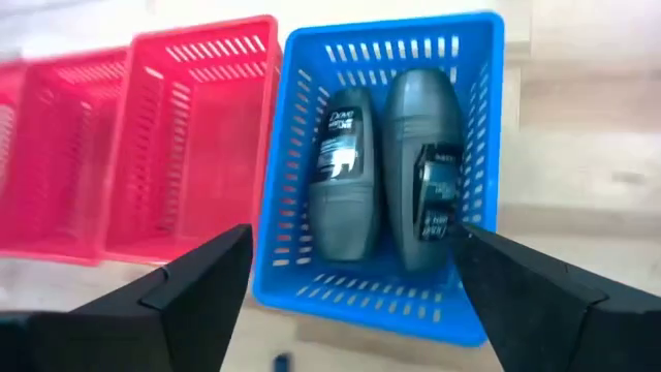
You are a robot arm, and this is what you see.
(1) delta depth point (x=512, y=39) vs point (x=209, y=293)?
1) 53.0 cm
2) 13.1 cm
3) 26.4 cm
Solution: 2) 13.1 cm
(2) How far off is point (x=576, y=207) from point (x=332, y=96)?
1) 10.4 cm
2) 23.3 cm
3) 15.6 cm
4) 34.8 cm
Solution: 3) 15.6 cm
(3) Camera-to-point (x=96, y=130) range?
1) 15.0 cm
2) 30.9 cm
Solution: 2) 30.9 cm
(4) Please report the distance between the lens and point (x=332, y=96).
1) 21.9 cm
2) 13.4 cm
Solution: 1) 21.9 cm
